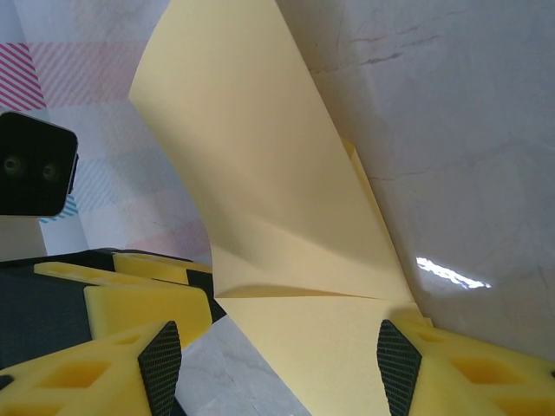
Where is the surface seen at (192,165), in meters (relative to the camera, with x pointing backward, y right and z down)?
(-0.144, -0.034, -0.018)

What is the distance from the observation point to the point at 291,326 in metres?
0.127

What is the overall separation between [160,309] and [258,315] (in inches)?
1.73

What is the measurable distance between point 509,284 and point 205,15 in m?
0.108

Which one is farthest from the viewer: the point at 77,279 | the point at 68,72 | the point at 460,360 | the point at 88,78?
the point at 68,72

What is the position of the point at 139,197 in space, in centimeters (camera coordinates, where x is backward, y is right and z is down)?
(-24.5, -9.7, -0.9)

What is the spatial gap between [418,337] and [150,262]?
0.124 meters

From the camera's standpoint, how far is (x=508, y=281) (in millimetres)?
67

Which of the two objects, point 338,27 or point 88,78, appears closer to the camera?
point 338,27

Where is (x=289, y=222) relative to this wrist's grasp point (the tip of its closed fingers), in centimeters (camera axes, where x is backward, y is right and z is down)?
(-1.7, 0.4, -3.1)

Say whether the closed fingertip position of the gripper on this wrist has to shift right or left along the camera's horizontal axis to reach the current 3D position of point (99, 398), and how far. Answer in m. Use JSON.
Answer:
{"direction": "left", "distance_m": 0.030}

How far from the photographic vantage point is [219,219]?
144 millimetres

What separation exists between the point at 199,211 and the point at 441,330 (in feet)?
0.361

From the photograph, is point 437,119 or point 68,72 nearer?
point 437,119

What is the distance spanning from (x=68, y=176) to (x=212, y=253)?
3.21 inches

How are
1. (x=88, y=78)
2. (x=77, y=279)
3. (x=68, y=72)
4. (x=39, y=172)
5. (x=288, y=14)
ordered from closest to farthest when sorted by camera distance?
(x=288, y=14) < (x=77, y=279) < (x=39, y=172) < (x=88, y=78) < (x=68, y=72)

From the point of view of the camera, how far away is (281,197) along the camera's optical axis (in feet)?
0.356

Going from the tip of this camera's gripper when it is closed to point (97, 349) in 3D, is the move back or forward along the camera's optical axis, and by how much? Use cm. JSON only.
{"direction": "back", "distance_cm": 2.0}

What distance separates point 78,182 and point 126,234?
0.184 m

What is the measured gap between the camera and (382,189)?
0.273 feet

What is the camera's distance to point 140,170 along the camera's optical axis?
22.3 centimetres

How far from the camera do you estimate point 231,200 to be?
13.1 centimetres

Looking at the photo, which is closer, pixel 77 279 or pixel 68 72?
pixel 77 279

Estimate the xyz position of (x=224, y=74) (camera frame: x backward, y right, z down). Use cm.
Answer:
(-10.8, -1.6, -4.3)

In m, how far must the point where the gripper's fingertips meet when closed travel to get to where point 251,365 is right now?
0.100

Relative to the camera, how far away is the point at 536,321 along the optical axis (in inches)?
2.57

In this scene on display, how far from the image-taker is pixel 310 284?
0.111m
